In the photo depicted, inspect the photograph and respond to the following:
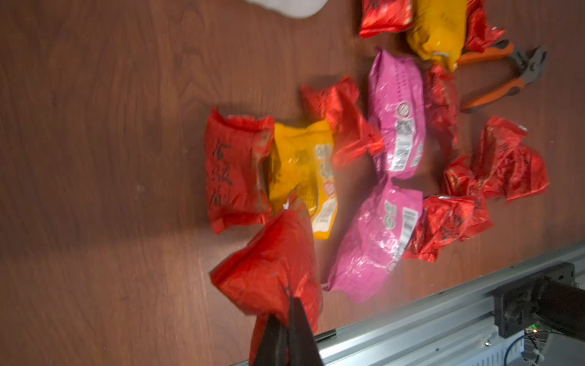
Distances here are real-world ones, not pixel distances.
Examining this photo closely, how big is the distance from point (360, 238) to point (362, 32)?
0.197 meters

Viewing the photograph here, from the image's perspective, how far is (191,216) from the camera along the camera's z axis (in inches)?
7.34

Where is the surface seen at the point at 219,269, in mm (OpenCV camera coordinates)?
(-24, 27, 71)

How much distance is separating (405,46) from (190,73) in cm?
24.0

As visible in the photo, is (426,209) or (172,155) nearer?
(172,155)

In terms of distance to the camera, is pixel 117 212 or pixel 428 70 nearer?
pixel 117 212

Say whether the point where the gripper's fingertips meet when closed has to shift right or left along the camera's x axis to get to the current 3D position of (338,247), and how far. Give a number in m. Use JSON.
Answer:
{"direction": "right", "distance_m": 0.056}

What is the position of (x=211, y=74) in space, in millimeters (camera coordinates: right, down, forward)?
(-69, -96, 185)

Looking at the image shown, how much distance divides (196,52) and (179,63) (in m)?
0.018

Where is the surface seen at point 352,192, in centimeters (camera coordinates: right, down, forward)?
(7.2, 0.5, 23.2)

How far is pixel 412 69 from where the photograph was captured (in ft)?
0.683

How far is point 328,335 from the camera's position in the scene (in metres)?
0.230

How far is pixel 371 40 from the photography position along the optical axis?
0.229 m

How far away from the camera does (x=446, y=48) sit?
21.1cm

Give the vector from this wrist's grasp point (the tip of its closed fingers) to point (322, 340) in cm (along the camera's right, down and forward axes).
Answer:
(3.8, 10.9, 13.4)

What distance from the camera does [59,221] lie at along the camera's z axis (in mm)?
160

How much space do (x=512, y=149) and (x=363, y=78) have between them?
20.0cm

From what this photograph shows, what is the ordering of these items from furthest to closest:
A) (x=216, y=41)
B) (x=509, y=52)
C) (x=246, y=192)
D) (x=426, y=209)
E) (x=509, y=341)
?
(x=509, y=341) → (x=509, y=52) → (x=426, y=209) → (x=216, y=41) → (x=246, y=192)

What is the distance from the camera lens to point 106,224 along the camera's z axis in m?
0.169

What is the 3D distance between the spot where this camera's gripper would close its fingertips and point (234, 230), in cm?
11.6

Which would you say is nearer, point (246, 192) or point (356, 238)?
point (246, 192)

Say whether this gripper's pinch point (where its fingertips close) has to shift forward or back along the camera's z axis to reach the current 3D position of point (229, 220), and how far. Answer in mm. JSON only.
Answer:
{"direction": "forward", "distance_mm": 69}

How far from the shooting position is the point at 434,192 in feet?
0.862

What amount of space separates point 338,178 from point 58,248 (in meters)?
0.252

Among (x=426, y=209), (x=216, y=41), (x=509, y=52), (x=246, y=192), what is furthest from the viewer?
(x=509, y=52)

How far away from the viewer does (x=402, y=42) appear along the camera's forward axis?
0.239 meters

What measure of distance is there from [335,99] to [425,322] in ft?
0.949
